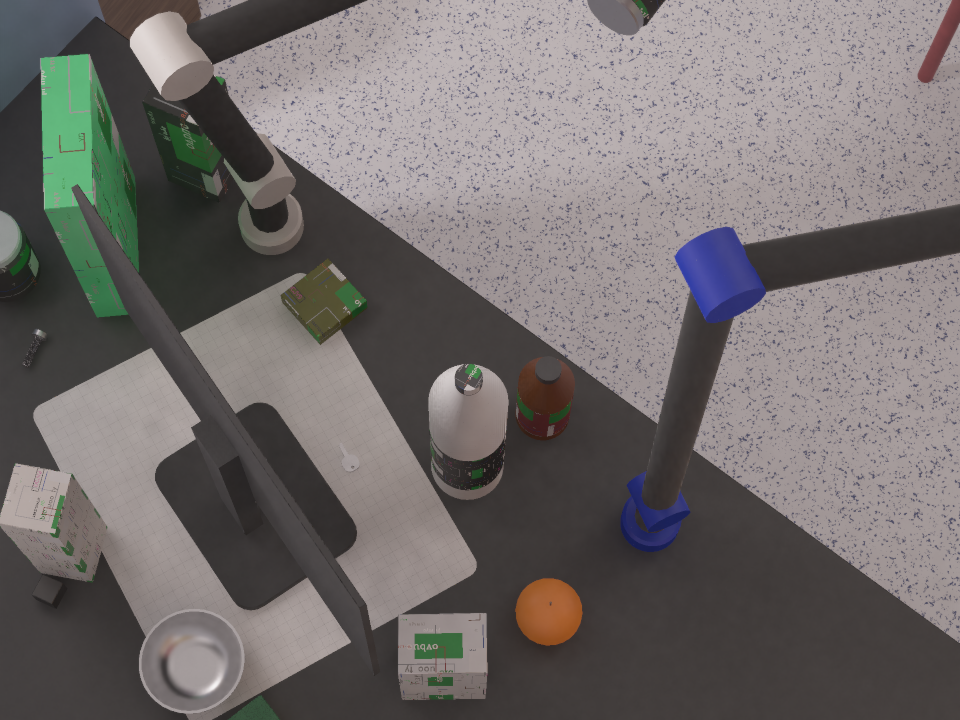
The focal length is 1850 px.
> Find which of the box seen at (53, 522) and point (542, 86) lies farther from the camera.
point (542, 86)
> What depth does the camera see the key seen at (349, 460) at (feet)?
7.4
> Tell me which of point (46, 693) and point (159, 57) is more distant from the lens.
point (46, 693)
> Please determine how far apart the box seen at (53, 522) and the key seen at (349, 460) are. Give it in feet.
1.3
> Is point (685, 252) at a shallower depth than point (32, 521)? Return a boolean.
true
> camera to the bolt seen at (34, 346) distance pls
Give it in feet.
7.5
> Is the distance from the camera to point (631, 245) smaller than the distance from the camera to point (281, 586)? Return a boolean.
false
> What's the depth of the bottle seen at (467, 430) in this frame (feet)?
6.6
